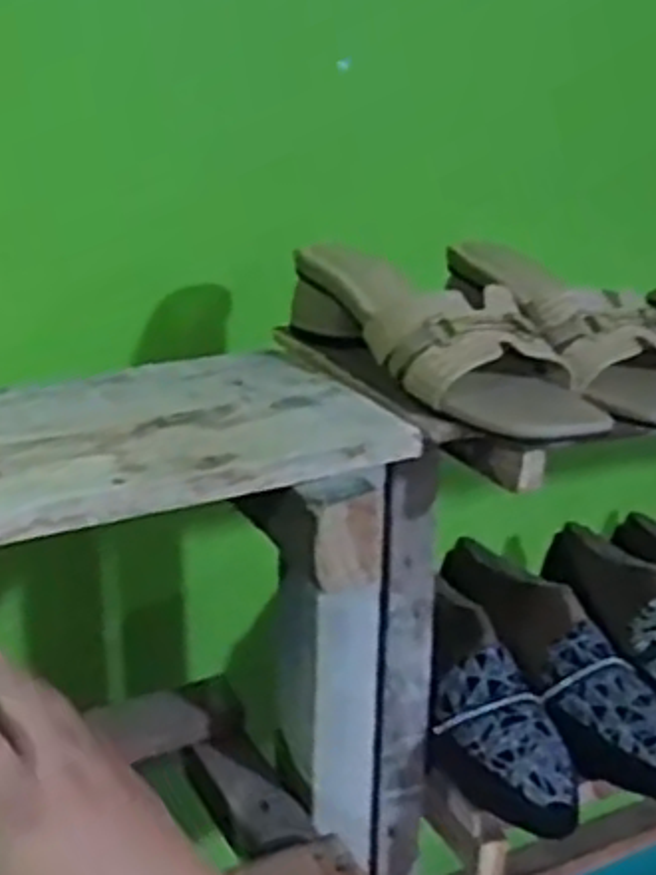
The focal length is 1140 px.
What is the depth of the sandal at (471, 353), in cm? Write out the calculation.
Opposite edges: (290, 314), (613, 423)
Real size: about 19.4 cm
Size in the image = sqrt((613 - 290)^2 + (423 - 314)^2) = 341 px
Depth = focal length * real size / size in the image = 1140 * 19.4 / 341 = 64.9 cm
